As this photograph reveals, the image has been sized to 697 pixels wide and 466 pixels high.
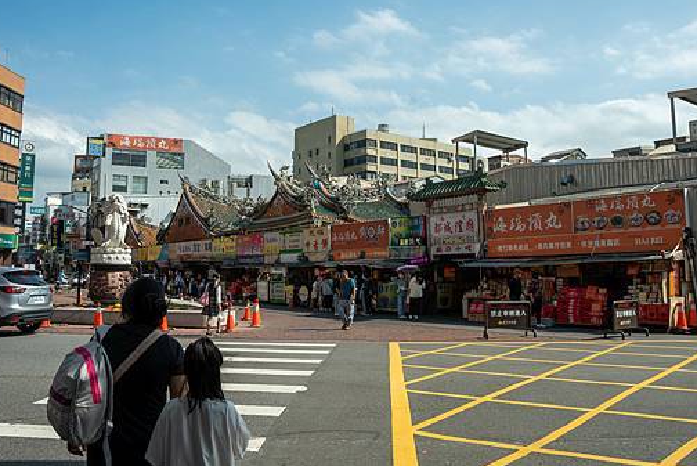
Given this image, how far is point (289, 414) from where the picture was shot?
760 centimetres

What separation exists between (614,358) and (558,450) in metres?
6.47

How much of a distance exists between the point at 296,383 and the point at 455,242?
46.3 ft

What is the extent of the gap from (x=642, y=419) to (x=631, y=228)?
464 inches

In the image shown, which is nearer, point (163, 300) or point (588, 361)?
point (163, 300)

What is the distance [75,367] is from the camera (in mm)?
3473

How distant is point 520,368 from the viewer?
10684 millimetres

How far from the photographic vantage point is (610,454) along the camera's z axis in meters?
5.79

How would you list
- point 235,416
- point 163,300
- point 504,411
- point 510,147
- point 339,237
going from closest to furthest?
point 235,416 < point 163,300 < point 504,411 < point 339,237 < point 510,147

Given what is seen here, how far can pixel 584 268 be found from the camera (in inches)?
753

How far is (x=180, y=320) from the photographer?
18237 mm

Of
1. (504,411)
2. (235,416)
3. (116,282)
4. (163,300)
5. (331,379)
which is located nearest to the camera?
(235,416)

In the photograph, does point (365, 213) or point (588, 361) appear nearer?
point (588, 361)

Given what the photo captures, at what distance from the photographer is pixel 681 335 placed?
1574cm

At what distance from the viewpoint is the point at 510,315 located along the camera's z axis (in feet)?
51.3

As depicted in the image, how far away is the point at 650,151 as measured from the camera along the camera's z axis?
3056 cm

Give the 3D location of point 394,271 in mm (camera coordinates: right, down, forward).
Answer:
(2036, 1694, 25904)

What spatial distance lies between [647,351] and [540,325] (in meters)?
5.89

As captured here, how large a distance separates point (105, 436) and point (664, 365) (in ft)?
33.3

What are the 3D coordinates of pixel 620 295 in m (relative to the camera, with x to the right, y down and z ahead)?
(8.60, 1.97, 18.45)

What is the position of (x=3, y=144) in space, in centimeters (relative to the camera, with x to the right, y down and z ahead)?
(-2429, -625, 4253)

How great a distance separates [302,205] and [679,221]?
61.4 ft
